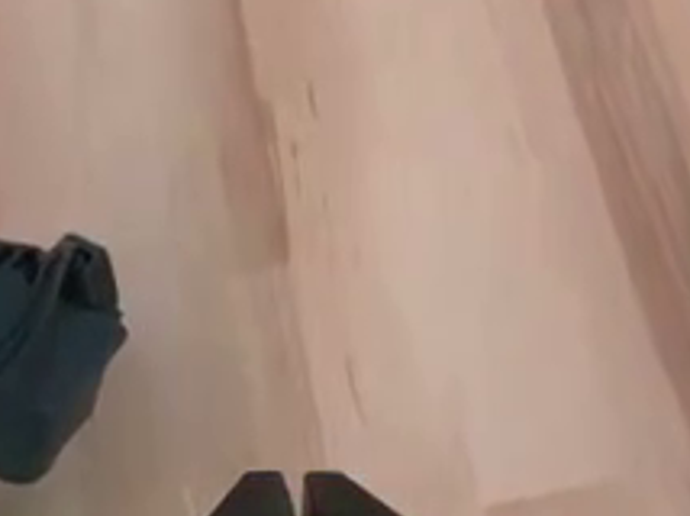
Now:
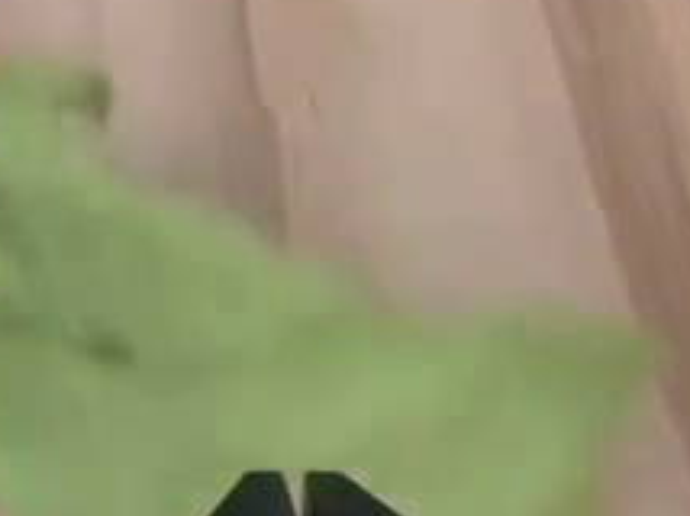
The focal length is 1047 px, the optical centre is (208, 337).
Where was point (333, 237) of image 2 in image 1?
[333, 231]
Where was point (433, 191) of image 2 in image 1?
[433, 183]
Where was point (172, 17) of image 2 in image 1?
[166, 15]
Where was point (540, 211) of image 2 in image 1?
[540, 200]
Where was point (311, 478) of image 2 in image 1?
on the gripper
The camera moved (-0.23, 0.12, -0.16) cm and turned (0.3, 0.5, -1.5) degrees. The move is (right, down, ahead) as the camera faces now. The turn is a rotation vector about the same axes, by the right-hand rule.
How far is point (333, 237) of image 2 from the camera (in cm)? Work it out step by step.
Same point in image 1: (333, 231)
Lens distortion: small
Without the rotation = (333, 231) rotated by (-0.3, -0.5, 1.5) degrees = (326, 240)
Parallax in x = 326 − 333 = -7 px, too small to triangulate
Estimated depth ≈ 39.3 cm
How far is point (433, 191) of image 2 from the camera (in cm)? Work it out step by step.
Same point in image 1: (433, 183)
Lens distortion: small
Without the rotation = (433, 183) rotated by (-0.3, -0.5, 1.5) degrees = (427, 195)
Parallax in x = 427 − 433 = -6 px, too small to triangulate
Estimated depth ≈ 38.5 cm
